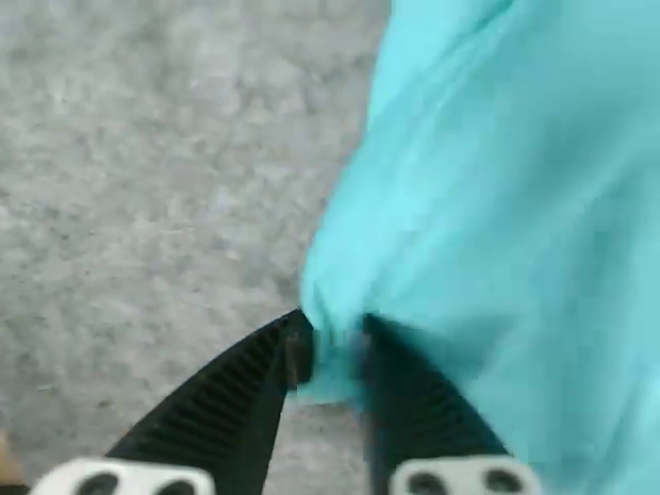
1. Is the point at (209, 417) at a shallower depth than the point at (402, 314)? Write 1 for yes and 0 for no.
1
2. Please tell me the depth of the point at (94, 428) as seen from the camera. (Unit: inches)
5.7 inches
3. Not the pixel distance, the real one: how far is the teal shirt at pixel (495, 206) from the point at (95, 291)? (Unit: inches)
4.1 inches
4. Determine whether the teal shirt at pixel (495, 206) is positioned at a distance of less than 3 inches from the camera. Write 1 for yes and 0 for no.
0
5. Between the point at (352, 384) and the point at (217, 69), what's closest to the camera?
The point at (217, 69)
